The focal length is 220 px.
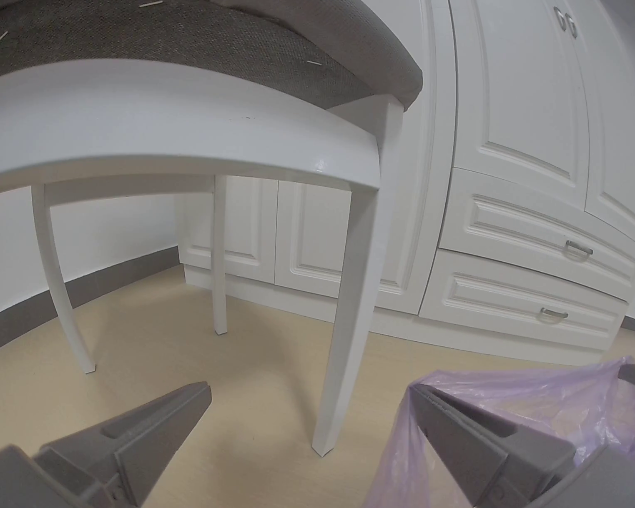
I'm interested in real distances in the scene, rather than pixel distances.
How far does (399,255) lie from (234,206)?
1.514 ft

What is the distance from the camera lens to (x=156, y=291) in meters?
0.648

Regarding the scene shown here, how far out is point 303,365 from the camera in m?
0.425

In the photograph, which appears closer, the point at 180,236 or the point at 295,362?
the point at 295,362

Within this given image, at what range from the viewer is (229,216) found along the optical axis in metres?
0.603

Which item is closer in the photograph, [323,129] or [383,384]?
[323,129]

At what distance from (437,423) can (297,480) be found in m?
0.278

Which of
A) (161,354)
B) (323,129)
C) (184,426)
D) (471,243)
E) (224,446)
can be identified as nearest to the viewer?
(184,426)

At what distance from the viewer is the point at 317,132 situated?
0.103 m

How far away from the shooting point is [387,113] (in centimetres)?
13.6

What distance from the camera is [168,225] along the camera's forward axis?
2.741 ft

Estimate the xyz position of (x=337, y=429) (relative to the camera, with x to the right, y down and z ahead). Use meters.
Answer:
(0.029, 0.224, 0.224)

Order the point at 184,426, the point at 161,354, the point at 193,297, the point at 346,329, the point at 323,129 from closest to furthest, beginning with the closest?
the point at 184,426 < the point at 323,129 < the point at 346,329 < the point at 161,354 < the point at 193,297

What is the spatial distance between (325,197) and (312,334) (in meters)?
0.349

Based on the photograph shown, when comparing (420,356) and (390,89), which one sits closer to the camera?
(390,89)

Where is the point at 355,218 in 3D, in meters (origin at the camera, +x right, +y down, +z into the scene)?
(0.029, -0.028, 0.165)

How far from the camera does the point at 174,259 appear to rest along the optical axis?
893mm

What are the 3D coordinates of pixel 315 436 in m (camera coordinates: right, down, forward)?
(0.000, 0.245, 0.232)

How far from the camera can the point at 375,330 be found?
570 millimetres

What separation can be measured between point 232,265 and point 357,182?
0.588 meters

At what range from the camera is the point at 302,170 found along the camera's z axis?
4.00 inches

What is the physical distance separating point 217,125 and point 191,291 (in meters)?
0.764

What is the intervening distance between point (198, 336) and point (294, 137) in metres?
0.530
